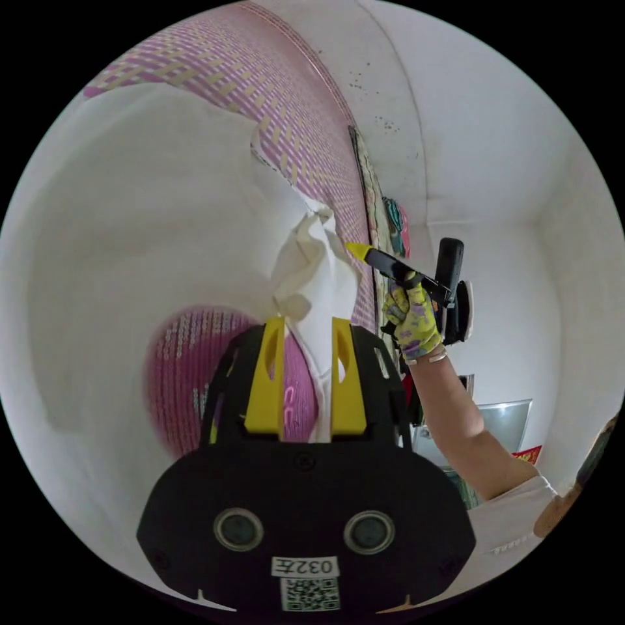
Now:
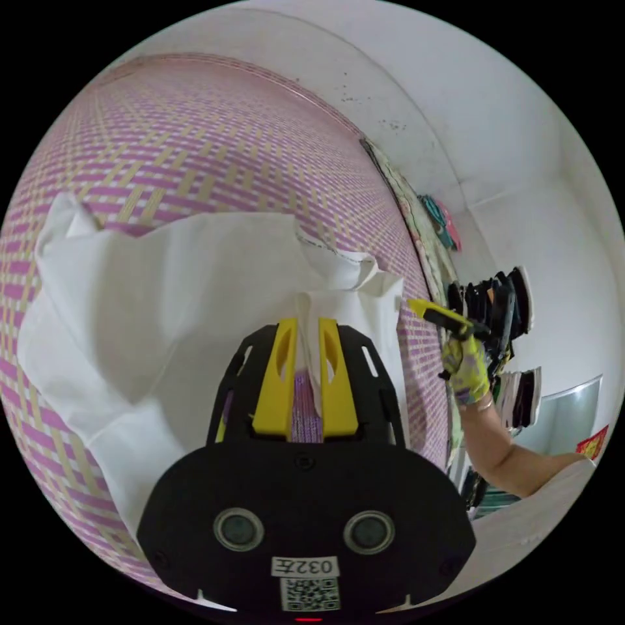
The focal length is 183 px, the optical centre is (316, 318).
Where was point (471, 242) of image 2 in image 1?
[420, 254]
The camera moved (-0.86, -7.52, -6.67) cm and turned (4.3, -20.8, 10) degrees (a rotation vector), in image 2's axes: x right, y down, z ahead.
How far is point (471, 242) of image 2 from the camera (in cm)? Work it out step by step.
Same point in image 1: (420, 254)
Lens distortion: too large to triangulate
Depth ≈ 180.4 cm
